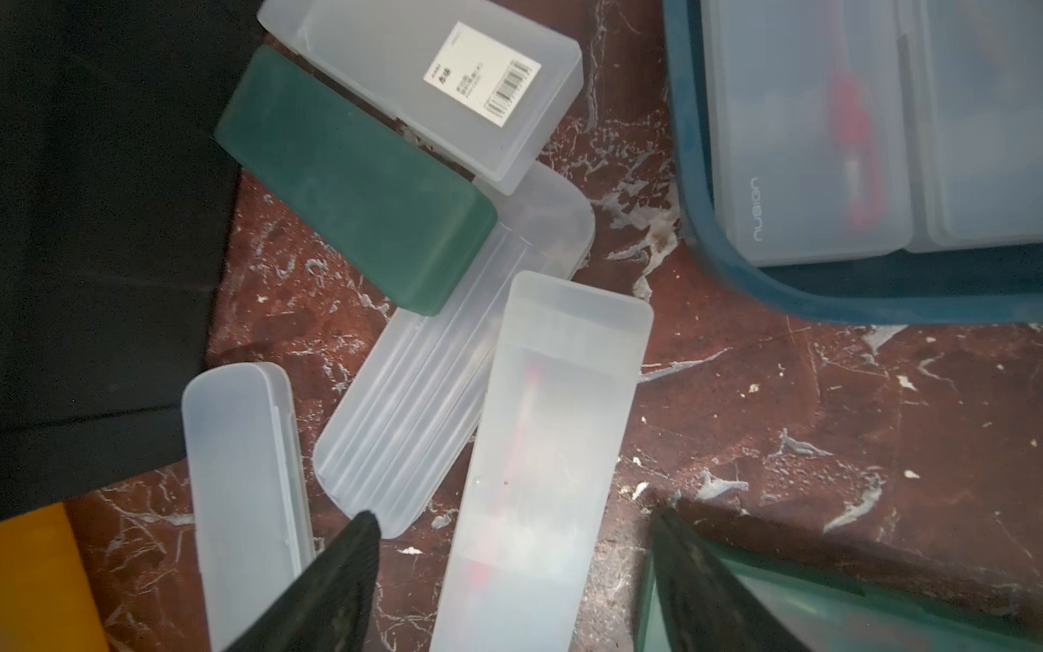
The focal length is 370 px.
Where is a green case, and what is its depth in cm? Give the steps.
Location: (393, 209)
Edges: (314, 230), (384, 126)
Size in the image = sqrt((384 - 314)^2 + (230 - 126)^2) = 125 px
Actual size ≈ 6.7 cm
Distance from the camera = focal length * actual size / size in the image = 370 * 6.7 / 125 = 19.8 cm
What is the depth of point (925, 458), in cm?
17.3
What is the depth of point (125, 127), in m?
0.196
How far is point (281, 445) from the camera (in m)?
0.236
